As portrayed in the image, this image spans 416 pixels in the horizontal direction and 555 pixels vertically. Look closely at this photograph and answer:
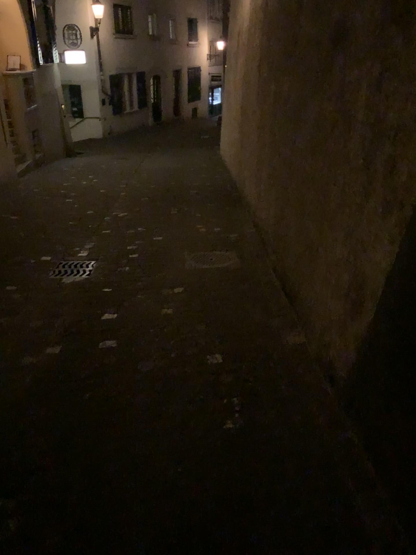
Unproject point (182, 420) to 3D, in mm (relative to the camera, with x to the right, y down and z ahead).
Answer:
(-116, 686, 2109)

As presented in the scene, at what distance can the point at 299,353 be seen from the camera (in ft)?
8.67

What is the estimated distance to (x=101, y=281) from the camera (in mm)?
3938

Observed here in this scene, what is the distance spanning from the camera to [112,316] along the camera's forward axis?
3.24 m

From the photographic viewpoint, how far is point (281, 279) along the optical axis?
3.68 metres

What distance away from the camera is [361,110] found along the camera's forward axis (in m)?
1.92

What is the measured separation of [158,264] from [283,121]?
1703 millimetres

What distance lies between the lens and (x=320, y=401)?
2182 mm

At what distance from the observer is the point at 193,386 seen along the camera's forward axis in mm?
2371

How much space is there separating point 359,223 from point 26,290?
113 inches

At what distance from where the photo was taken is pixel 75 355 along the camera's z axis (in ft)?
8.95

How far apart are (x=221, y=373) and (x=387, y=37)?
5.65 ft

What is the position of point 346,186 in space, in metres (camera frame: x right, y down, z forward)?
(0.64, -0.39, 2.09)

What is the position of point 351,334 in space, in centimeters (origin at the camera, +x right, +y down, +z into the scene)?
(61, 26, 195)

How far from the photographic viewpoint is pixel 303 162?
2.99 metres

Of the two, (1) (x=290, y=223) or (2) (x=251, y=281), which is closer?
(1) (x=290, y=223)

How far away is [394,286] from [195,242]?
350 centimetres

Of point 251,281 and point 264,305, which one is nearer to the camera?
point 264,305

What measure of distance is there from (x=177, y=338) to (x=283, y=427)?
1.04m

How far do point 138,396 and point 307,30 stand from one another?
245 centimetres
